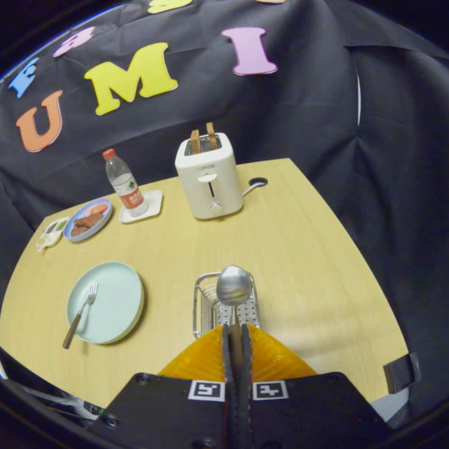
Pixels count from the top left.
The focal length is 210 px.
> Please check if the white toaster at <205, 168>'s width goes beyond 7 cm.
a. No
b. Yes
b. Yes
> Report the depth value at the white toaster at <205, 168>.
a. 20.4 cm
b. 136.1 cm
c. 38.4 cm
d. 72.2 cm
c. 38.4 cm
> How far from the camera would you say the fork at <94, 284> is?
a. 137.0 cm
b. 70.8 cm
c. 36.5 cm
c. 36.5 cm
